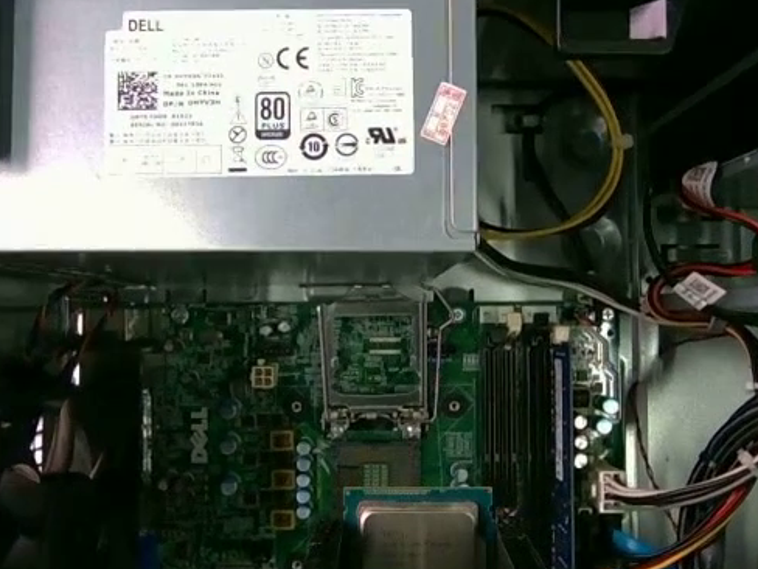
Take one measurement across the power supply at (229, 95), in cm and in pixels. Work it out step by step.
Real size ≈ 11.6 cm
Opposite edges: (13, 95), (475, 96)
Size in pixels = √((475 − 13)² + (96 − 95)²) = 462 px
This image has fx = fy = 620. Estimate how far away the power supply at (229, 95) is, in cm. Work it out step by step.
Distance from the camera = focal length × real size / size in pixels = 620 × 11.6 / 462 = 15.6 cm
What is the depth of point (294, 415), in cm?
29.1
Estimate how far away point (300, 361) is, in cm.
29.2
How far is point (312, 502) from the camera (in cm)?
28.8
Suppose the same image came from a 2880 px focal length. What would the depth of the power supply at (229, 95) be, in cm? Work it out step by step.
Distance from the camera = focal length × real size / size in pixels = 2880 × 11.6 / 462 = 72.3 cm
